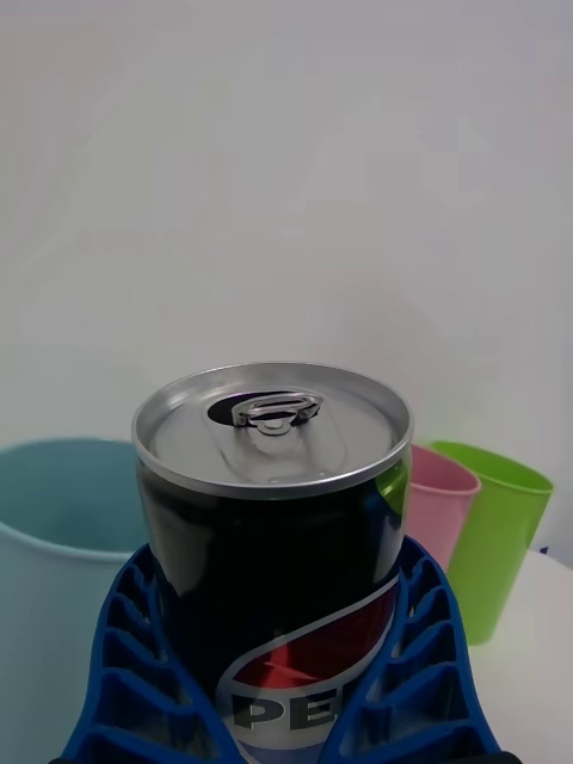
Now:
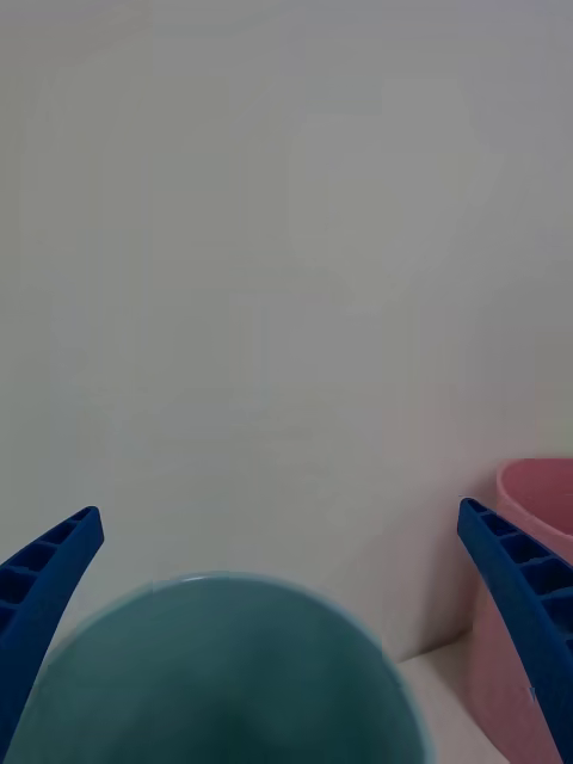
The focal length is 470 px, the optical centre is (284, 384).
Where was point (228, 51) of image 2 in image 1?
[190, 108]
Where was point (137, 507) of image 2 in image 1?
[71, 407]
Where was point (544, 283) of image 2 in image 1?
[394, 307]
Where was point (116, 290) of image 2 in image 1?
[87, 244]
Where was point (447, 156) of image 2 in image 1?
[330, 205]
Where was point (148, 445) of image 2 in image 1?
[88, 360]
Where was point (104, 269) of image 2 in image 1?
[82, 227]
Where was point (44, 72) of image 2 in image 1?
[68, 95]
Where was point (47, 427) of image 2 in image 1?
[17, 330]
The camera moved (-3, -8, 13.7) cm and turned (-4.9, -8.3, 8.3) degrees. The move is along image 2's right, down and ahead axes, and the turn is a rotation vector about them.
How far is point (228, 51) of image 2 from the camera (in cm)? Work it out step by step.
Match in image 1: (190, 108)
Lens distortion: small
Without the rotation = (190, 108) rotated by (4.9, 8.3, -8.3) degrees = (213, 71)
Parallax in y = 71 - 51 = 20 px
Pixels from centre = 71 - 384 = -313 px
Depth = (focal length * move down - pixels from centre * move ahead) / parallax = (470 * (-8) - (-313) * 13.7) / 20 = (-3760 - (-4288.1)) / 20 = 528.1 / 20 = 26.4 cm
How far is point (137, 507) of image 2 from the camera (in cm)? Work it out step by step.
Match in image 1: (71, 407)
Lens distortion: small
Without the rotation = (71, 407) rotated by (4.9, 8.3, -8.3) degrees = (151, 391)
Parallax in y = 391 - 507 = -116 px
Pixels from centre = 391 - 384 = 7 px
Depth = (focal length * move down - pixels from centre * move ahead) / parallax = (470 * (-8) - 7 * 13.7) / (-116) = (-3760 - 95.9) / (-116) = -3855.9 / (-116) = 33.2 cm
